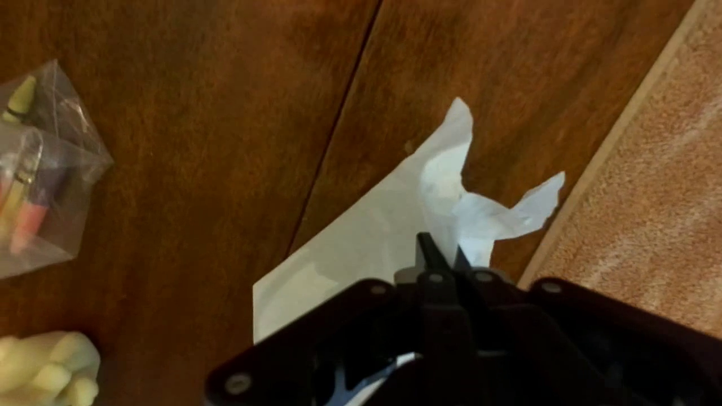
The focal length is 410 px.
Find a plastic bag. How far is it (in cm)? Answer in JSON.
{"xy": [65, 213], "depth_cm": 21.4}
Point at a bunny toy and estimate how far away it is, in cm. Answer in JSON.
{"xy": [48, 366], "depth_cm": 21.8}
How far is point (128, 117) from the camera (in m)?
0.214
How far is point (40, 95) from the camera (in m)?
0.203
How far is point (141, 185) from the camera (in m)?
0.228
